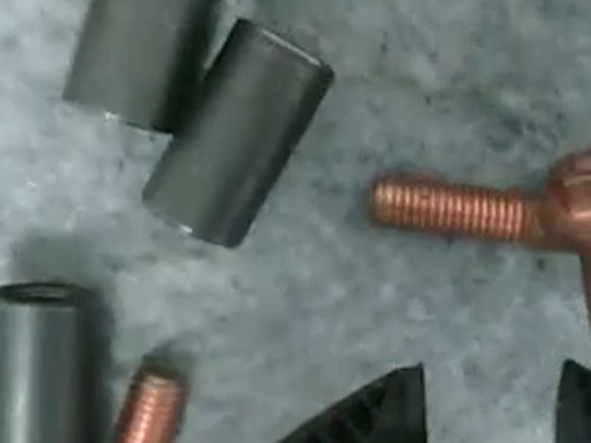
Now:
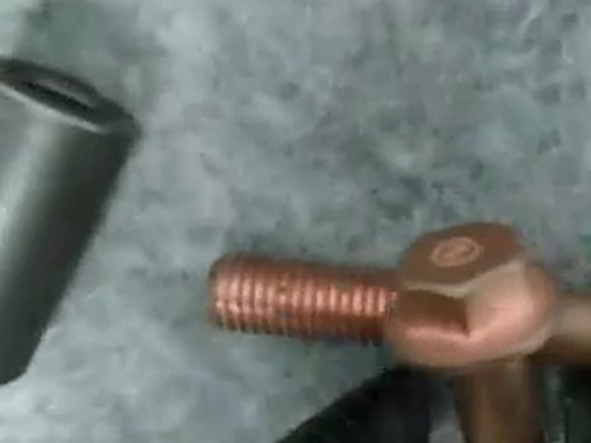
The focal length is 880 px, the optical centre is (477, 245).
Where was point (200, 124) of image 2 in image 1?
[369, 79]
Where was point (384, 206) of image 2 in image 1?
[491, 142]
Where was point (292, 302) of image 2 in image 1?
[430, 206]
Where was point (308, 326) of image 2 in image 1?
[440, 225]
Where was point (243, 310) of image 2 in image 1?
[395, 211]
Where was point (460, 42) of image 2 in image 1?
[549, 27]
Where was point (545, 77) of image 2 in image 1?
out of view
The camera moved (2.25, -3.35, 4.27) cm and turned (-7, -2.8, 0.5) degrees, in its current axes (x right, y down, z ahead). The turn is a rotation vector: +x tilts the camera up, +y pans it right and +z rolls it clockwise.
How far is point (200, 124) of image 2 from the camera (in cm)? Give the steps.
In image 1: (369, 79)
Lens distortion: small
Without the rotation = (369, 79) rotated by (7, 2.8, -0.5) degrees = (408, -34)
Disparity in x = 408 - 200 = 208 px
Pixels from centre = 408 - 477 = -69 px
Depth = (focal length * move right - pixels from centre * move ahead) / disparity = (880 * 2.25 - (-69) * 4.27) / 208 = (1980 - (-294.63)) / 208 = 2274.63 / 208 = 10.9 cm
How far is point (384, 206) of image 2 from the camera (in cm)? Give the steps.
In image 1: (491, 142)
Lens distortion: small
Without the rotation = (491, 142) rotated by (7, 2.8, -0.5) degrees = (534, 30)
Disparity in y = 30 - 206 = -176 px
Pixels from centre = 30 - 245 = -215 px
Depth = (focal length * move down - pixels from centre * move ahead) / disparity = (880 * (-3.35) - (-215) * 4.27) / (-176) = (-2948 - (-918.05)) / (-176) = -2029.95 / (-176) = 11.5 cm
